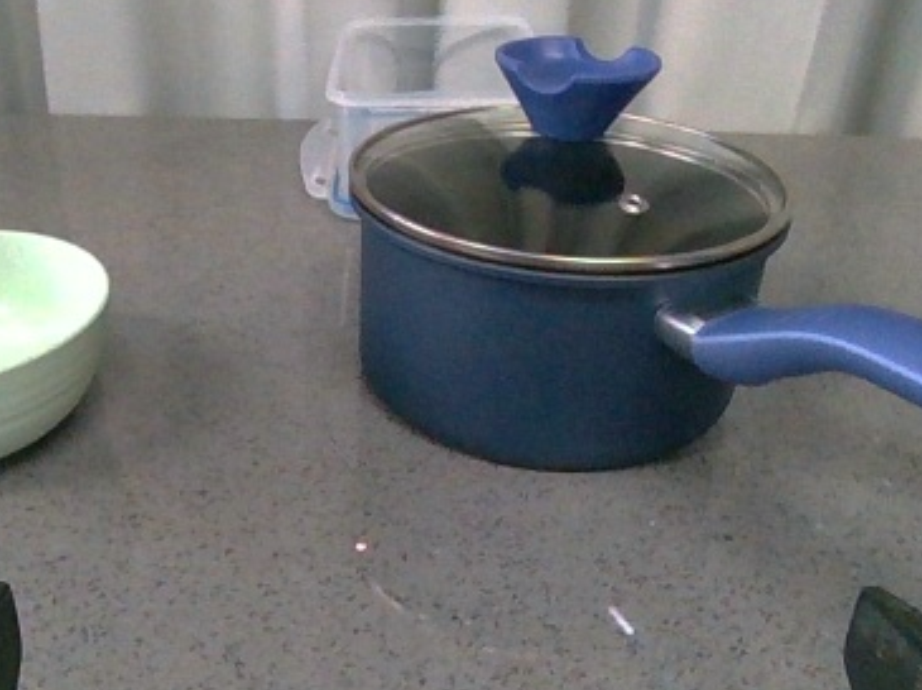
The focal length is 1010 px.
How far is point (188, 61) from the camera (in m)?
0.777
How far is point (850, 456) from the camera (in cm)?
38.9
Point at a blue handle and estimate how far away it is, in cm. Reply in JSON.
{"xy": [569, 89], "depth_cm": 36.3}
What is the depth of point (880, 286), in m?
0.527
